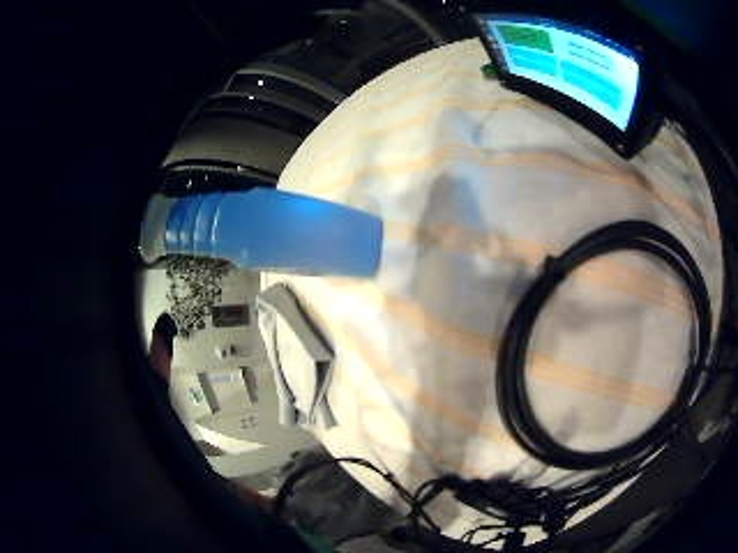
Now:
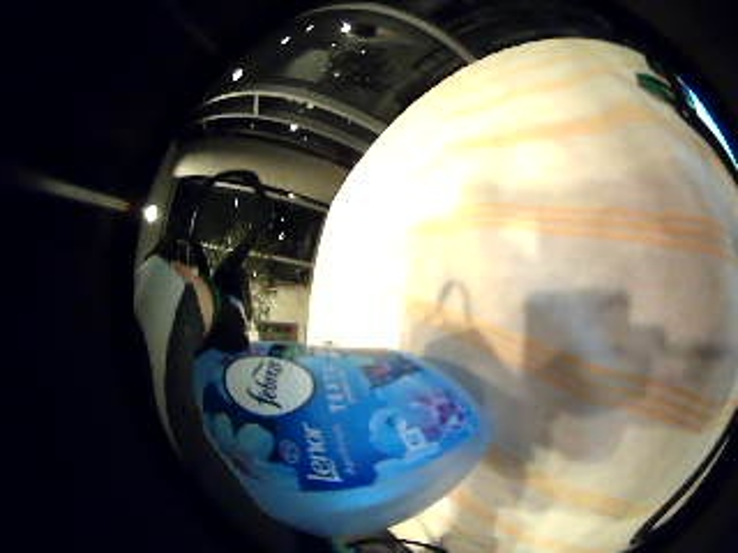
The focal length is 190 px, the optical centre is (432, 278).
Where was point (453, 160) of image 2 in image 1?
[362, 137]
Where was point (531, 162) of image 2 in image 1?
[393, 137]
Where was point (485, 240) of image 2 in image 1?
[364, 180]
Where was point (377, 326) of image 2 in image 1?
hidden
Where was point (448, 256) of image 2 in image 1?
[349, 192]
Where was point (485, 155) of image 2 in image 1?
[376, 134]
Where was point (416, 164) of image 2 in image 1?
[345, 139]
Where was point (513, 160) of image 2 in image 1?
[386, 136]
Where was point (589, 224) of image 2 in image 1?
[405, 164]
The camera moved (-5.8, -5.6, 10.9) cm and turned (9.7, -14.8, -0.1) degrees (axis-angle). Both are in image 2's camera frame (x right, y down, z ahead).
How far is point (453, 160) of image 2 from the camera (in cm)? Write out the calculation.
Same point in image 1: (362, 137)
Lens distortion: too large to triangulate
Depth by eye ~ 14.9 cm
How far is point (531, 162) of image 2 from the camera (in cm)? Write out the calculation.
Same point in image 1: (393, 137)
Lens distortion: too large to triangulate
Depth by eye ~ 9.3 cm
